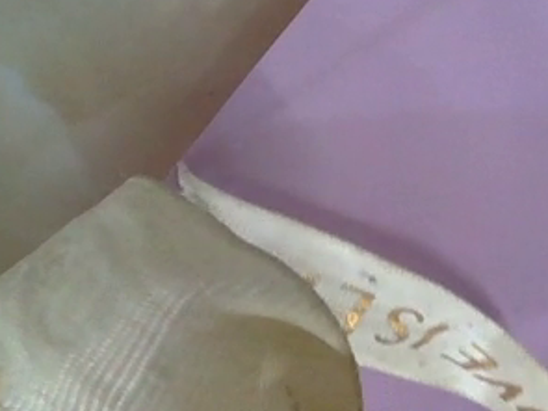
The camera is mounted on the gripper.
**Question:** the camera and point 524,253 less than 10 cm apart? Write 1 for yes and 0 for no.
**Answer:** 0

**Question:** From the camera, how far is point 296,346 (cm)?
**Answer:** 7.9

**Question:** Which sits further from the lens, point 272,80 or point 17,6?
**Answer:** point 272,80

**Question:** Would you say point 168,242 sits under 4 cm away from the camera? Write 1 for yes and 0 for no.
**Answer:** 0

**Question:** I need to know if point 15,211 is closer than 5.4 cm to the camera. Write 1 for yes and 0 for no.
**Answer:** 0

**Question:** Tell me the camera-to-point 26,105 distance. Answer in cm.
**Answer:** 9.6

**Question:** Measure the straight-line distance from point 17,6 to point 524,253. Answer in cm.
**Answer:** 11.2

